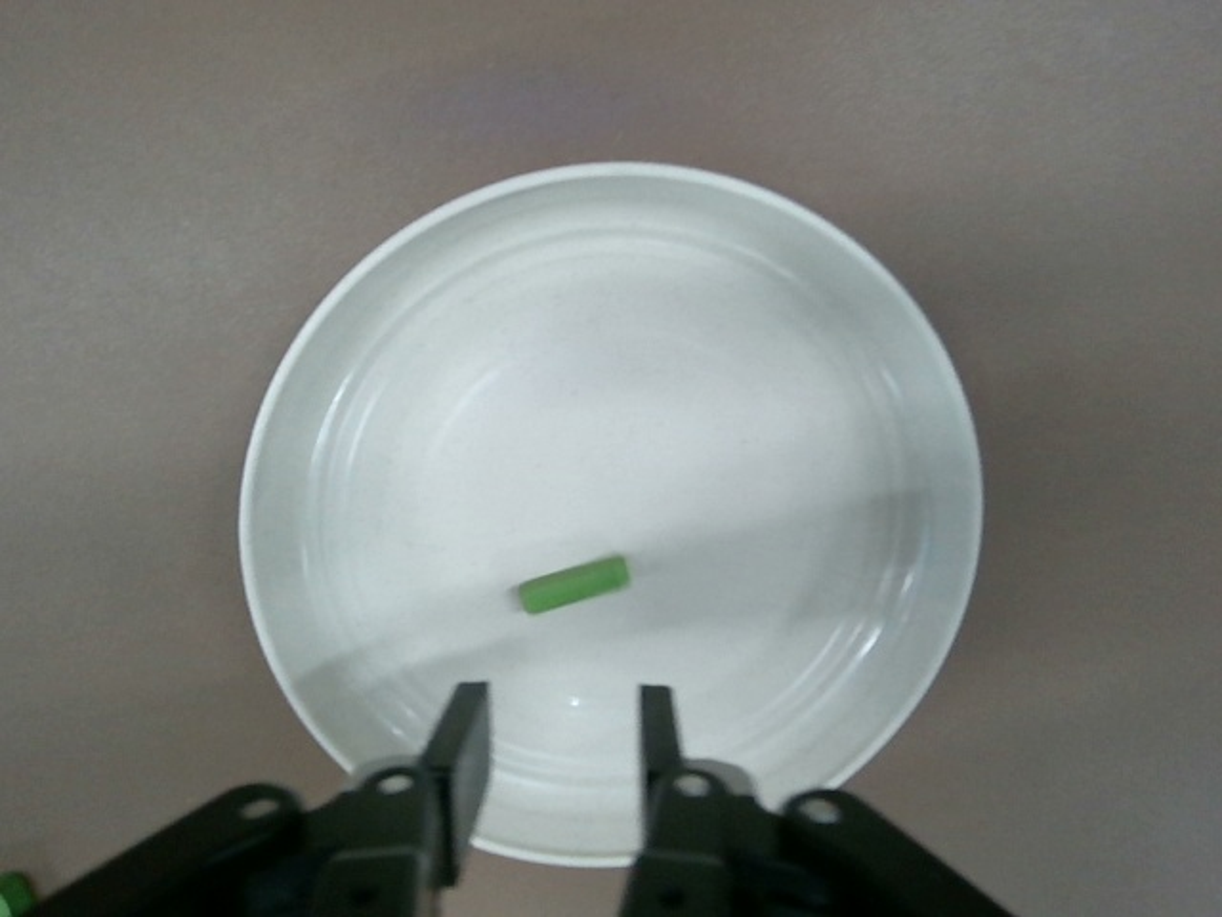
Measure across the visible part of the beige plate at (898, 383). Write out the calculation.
Actual span: about 19.4 cm
Edges: (258, 638), (955, 376)
Span in the image = sqrt((955 - 258)^2 + (638 - 376)^2) = 745 px
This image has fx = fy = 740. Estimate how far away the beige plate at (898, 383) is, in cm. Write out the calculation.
Distance from the camera = focal length * actual span / span in the image = 740 * 19.4 / 745 = 19.3 cm
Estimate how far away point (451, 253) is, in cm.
18.4
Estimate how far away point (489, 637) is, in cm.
22.3
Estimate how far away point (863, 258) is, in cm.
18.1
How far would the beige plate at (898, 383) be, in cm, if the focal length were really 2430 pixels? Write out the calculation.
Distance from the camera = focal length * actual span / span in the image = 2430 * 19.4 / 745 = 63.3 cm
